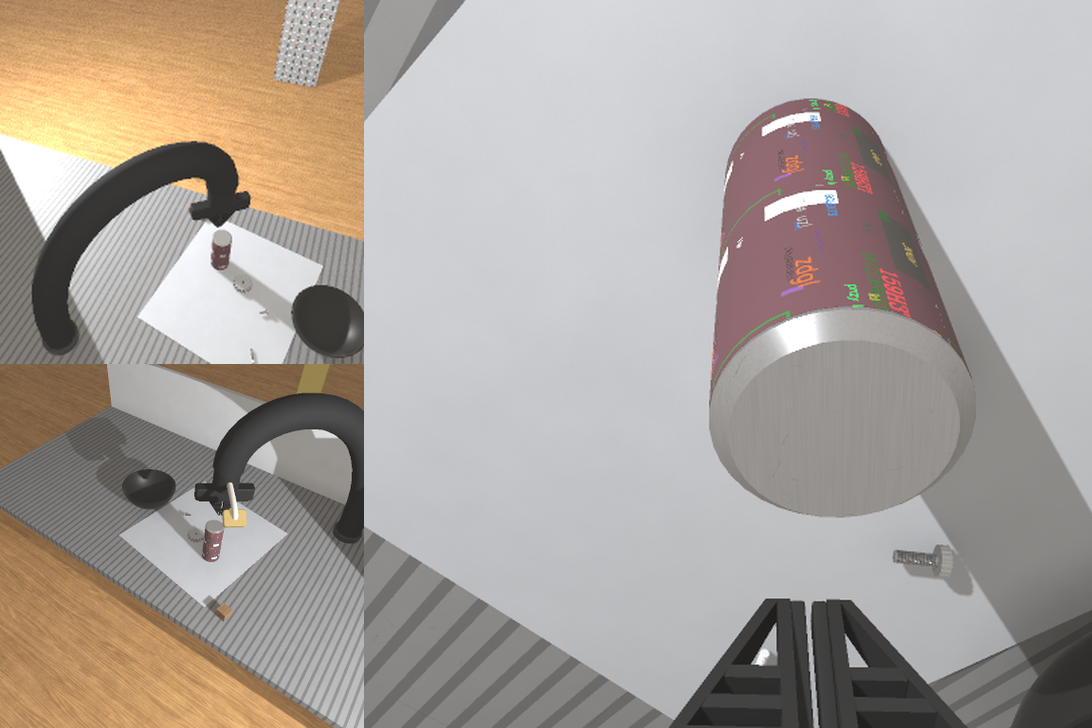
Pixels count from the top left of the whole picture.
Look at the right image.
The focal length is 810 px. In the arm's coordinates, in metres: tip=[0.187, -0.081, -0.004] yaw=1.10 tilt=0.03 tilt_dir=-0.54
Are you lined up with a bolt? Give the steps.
Bolt: pixel (933, 560)
Spot straight below the gripper: (794, 417)
Error right in the image ≈ 0.076 m
Error up in the image ≈ -0.180 m
Image right, in the arm's axes = (cos(yaw), sin(yaw)) = (cos(1.10), sin(1.10)) = (0.454, 0.891)
Image up, in the arm's axes = (-sin(yaw), cos(yaw)) = (-0.891, 0.454)
Move = error right × image right + error up × image up = 0.076 × (0.454, 0.891) + (-0.180) × (-0.891, 0.454) = (0.195, -0.014) m
New position = tip + move = (0.187, -0.081) + (0.195, -0.014) = (0.382, -0.095) m
Distance to move = √(0.195² + (-0.014)²) = 0.196 m
Lined up (within 0.02 m)? 0.196 ≥ 0.02, so no
